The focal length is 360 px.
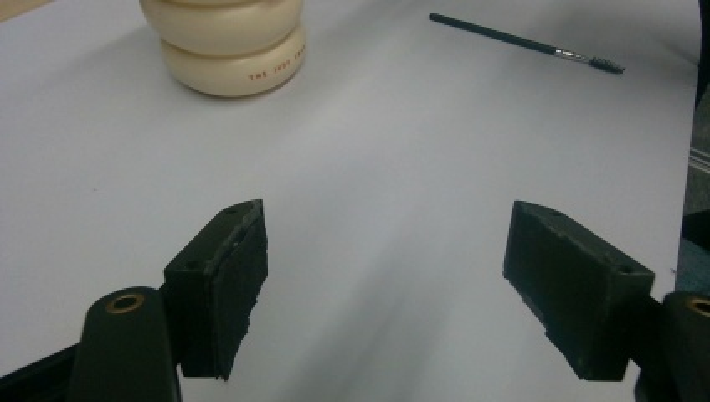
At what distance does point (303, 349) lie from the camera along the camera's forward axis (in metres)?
0.17

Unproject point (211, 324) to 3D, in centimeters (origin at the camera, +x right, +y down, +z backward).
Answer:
(-2.7, 2.3, -6.8)

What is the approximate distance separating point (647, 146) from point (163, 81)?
0.35 meters

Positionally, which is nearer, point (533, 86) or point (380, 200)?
point (380, 200)

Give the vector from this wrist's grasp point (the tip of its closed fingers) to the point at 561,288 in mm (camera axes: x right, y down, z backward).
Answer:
(36, 12, 33)

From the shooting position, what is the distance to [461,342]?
0.568 ft

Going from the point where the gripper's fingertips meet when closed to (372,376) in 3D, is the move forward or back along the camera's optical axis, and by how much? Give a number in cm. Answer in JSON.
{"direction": "forward", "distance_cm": 4.9}

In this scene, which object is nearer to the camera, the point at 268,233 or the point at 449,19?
the point at 268,233

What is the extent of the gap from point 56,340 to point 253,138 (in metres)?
0.14

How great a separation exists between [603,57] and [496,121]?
0.481 ft

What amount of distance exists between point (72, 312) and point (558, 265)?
201 mm

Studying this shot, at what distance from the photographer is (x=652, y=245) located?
8.34 inches

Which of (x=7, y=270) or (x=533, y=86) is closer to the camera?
(x=7, y=270)

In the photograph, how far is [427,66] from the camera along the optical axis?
0.962ft

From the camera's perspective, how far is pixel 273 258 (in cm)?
19.1

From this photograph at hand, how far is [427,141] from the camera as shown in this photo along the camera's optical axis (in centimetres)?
24.6

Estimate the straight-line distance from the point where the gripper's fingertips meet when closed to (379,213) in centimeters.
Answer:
9.8

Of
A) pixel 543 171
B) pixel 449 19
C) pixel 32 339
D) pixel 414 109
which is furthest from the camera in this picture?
pixel 449 19

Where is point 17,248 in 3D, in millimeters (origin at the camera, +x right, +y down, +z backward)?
(-172, 24, -184)

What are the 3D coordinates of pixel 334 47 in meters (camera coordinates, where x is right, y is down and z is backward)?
(-0.017, -0.126, -0.298)

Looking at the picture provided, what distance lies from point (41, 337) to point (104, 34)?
24.2 centimetres

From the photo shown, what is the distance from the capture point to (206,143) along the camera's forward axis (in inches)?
9.14

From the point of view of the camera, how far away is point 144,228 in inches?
7.70

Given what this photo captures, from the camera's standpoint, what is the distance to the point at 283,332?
0.17m

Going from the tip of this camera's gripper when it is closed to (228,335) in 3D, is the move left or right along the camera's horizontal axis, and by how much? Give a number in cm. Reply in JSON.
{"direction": "left", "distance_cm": 3.5}

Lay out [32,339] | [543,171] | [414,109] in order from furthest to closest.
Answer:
[414,109] > [543,171] > [32,339]

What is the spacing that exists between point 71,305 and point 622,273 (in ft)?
0.70
